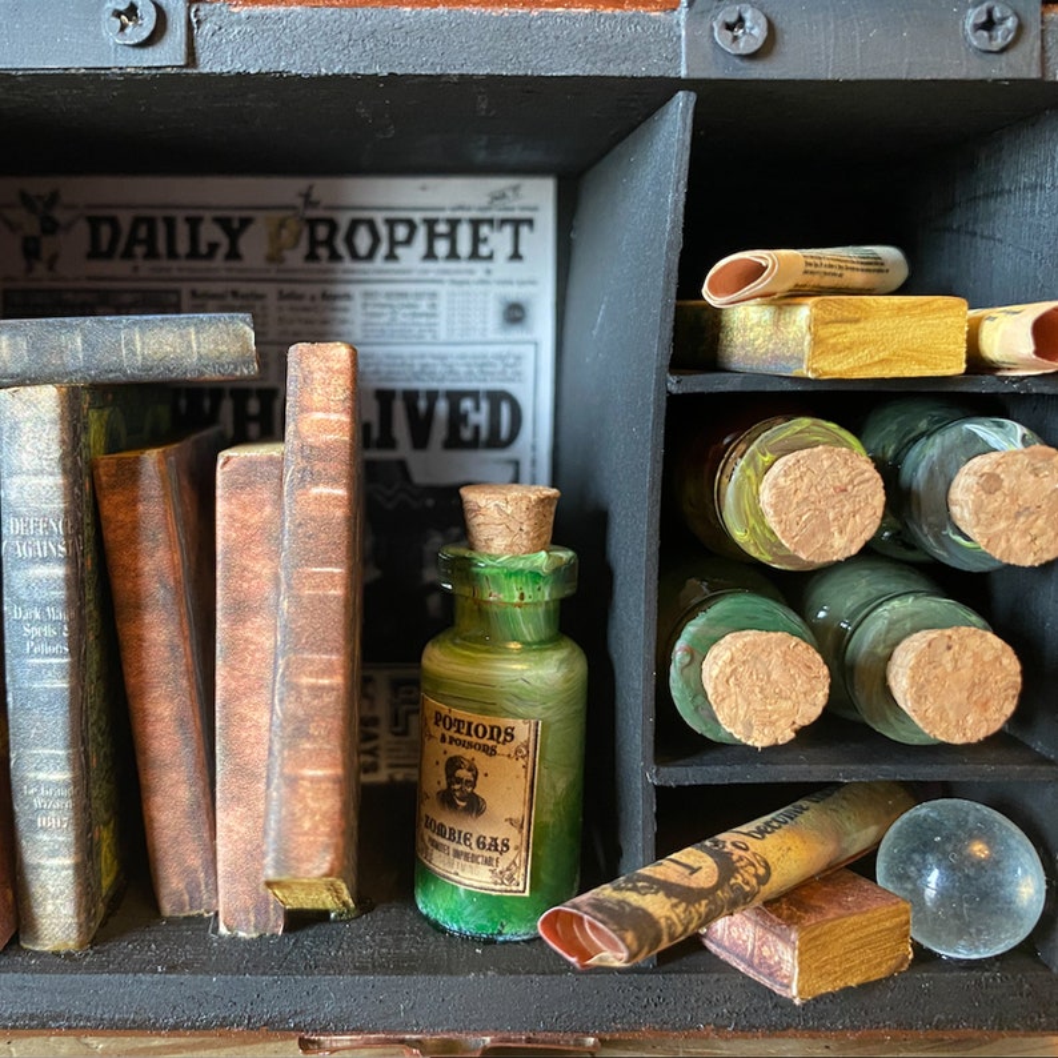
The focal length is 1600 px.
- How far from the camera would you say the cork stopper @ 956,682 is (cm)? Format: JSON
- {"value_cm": 14.5}
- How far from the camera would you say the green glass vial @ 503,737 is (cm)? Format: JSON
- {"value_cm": 15.8}
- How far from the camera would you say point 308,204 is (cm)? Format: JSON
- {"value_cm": 19.6}
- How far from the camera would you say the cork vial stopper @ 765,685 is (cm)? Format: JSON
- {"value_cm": 14.6}
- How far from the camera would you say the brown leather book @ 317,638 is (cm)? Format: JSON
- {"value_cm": 14.6}
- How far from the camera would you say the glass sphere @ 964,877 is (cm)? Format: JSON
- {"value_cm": 15.5}
